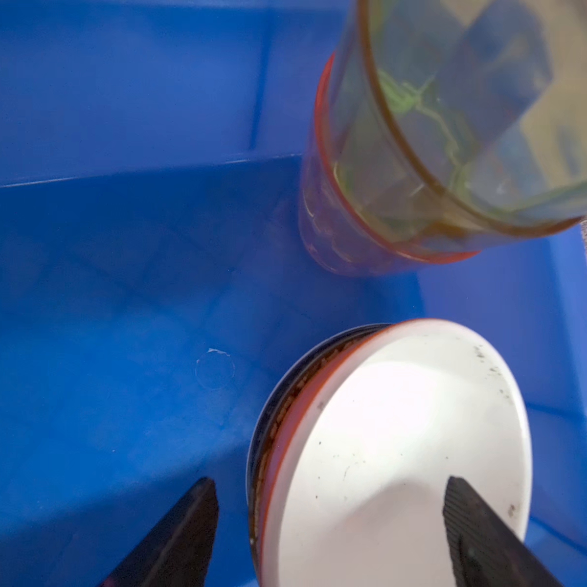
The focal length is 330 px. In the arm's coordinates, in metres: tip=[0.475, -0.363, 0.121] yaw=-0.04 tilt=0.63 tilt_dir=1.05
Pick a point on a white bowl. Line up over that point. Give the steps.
White bowl: at (400, 437)
Spot straight below the gripper: (274, 417)
Gap right in the image ≈ 0.045 m
Gap up in the image ≈ 0.002 m
Image right, in the arm's axes = (cos(yaw), sin(yaw)) = (cos(-0.04), sin(-0.04)) = (0.999, -0.040)
Image up, in the arm's axes = (-sin(yaw), cos(yaw)) = (0.040, 0.999)
Move = gap right × image right + gap up × image up = 0.045 × (0.999, -0.040) + 0.002 × (0.040, 0.999) = (0.045, 0.000) m
Target = tip + move = (0.475, -0.363) + (0.045, 0.000) = (0.520, -0.363) m
Distance to move = √(0.045² + 0.000²) = 0.045 m
Lined up before moving (within 0.02 m)? 0.045 ≥ 0.02, so no
